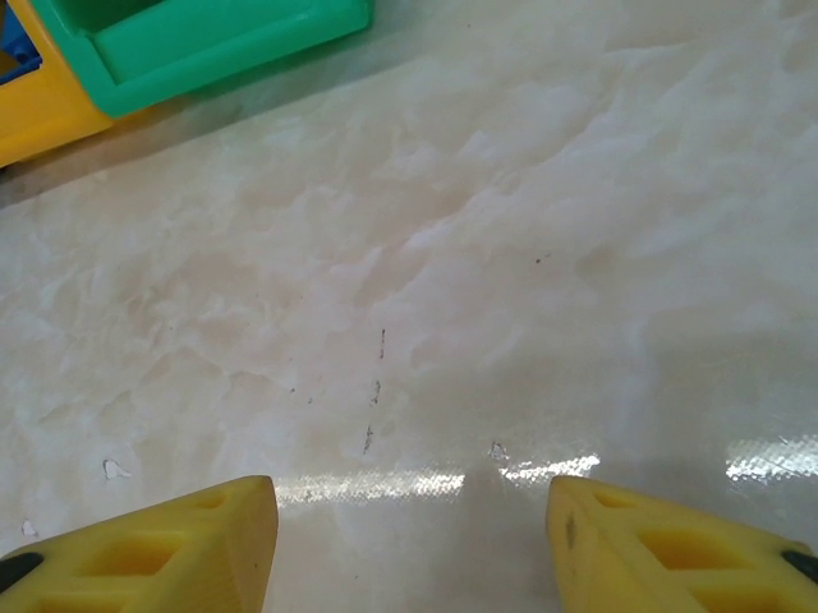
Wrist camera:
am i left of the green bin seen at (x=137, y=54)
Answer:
No
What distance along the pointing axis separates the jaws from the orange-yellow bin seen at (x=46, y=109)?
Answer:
0.16 metres
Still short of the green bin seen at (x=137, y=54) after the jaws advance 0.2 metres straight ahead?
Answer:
No
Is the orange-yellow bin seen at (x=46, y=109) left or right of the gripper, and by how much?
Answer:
0.15 metres to the left
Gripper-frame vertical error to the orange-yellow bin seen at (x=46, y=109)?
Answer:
0.06 metres up
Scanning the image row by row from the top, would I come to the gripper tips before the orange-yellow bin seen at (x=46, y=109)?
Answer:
No
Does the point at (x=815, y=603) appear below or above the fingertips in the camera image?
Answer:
Below
